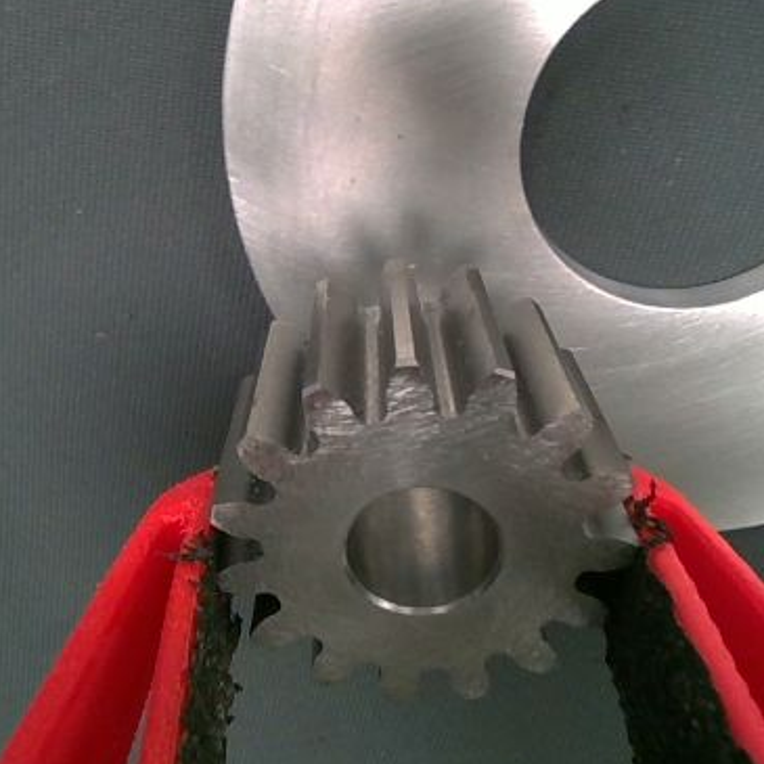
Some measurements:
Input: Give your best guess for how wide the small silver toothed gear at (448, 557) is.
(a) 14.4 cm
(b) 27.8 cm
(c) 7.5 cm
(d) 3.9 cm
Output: (d)
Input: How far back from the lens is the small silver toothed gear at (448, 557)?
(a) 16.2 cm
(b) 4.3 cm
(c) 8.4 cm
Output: (c)
